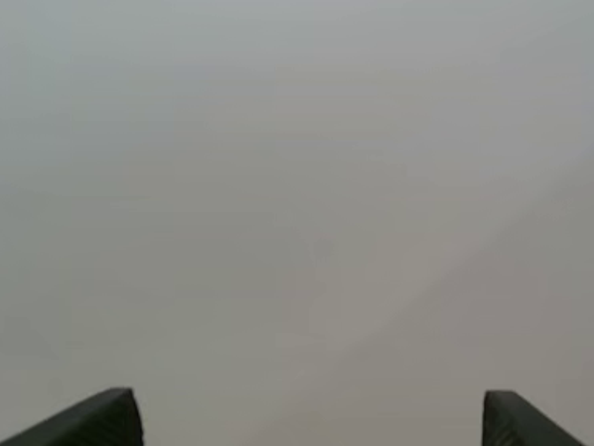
Query: What's the range from the camera to the point at (191, 395)? Answer in mm. Format: JSON
Result: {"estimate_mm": 419}
Query: Can you tell how far the point at (207, 289) is from the camera? Answer in mm. Format: JSON
Result: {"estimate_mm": 387}
Query: From this vantage point, how far off is the point at (11, 250)? Answer in mm. Format: JSON
Result: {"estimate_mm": 390}
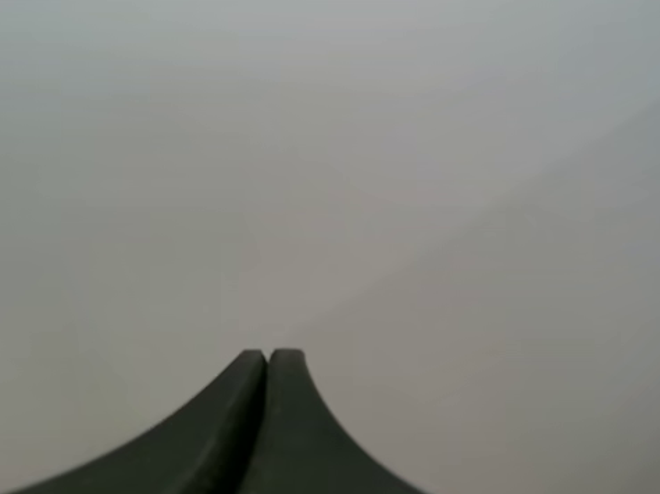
Query: What's the range from the camera to the point at (246, 344)? Answer in mm. Format: JSON
Result: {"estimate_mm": 407}
Query: Can you tell how far the point at (0, 157) is from the camera? Answer in mm. Format: JSON
Result: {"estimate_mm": 347}
Query: From this vantage point, how far off is the point at (200, 292)? Answer in mm. Format: JSON
Result: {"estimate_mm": 388}
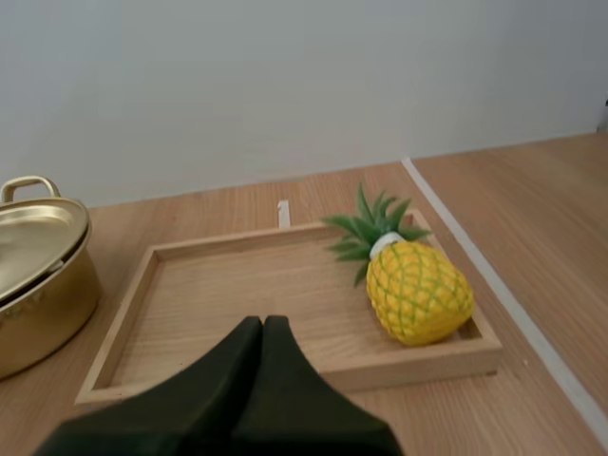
Query: What's the range from the camera to the point at (318, 202)? Answer in mm. Format: JSON
Result: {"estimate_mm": 427}
Query: Can you tell how far the point at (269, 44) is from the camera? Answer in mm. Format: JSON
Result: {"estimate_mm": 393}
Query: From this vantage point, how far off is the point at (178, 124)? Answer in mm. Format: JSON
Result: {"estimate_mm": 435}
